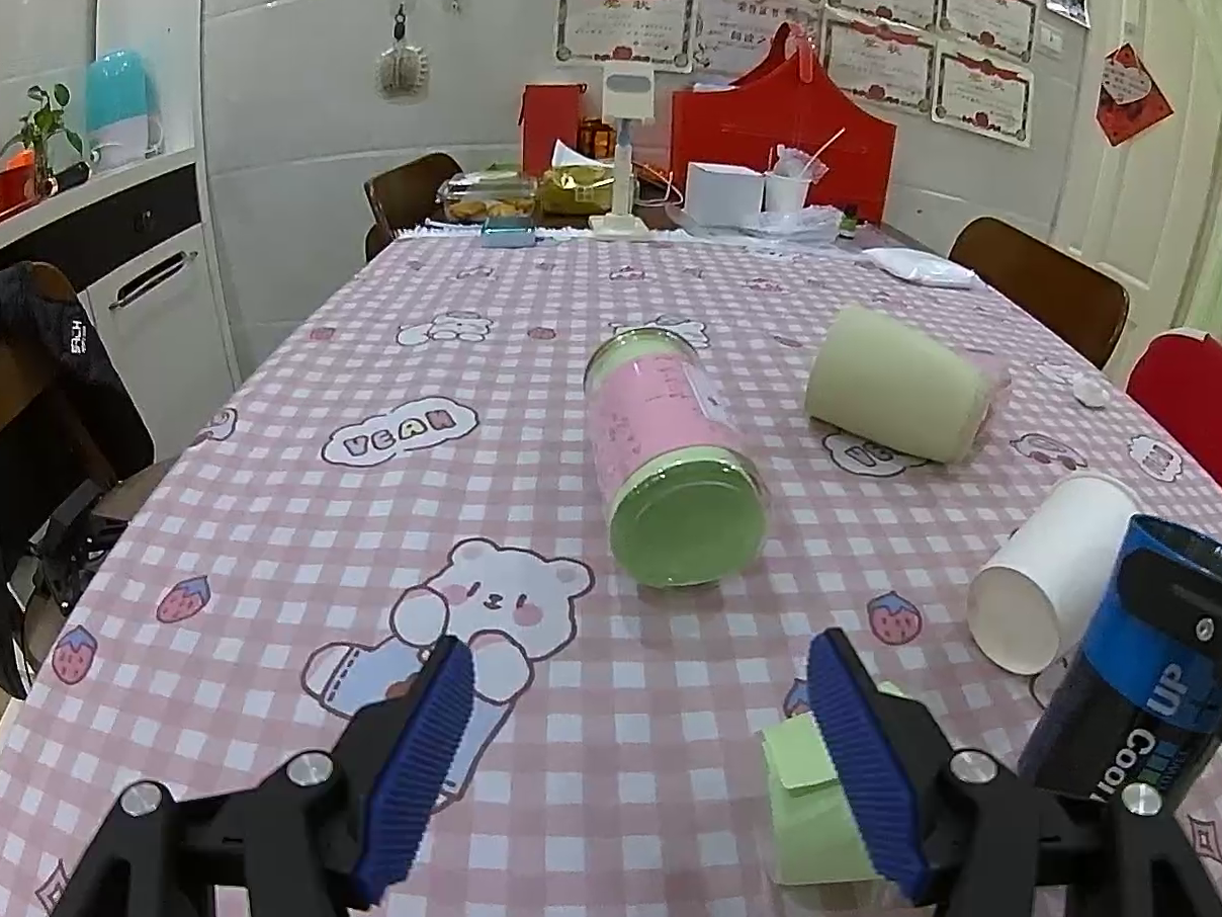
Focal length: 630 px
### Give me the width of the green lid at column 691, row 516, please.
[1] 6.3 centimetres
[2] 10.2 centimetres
[1]

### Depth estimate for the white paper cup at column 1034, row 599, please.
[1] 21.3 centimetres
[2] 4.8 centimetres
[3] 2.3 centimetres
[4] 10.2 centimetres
[1]

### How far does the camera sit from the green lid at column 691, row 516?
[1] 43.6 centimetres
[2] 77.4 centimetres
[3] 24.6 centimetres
[3]

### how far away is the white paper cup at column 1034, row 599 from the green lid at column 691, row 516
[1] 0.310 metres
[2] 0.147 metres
[2]

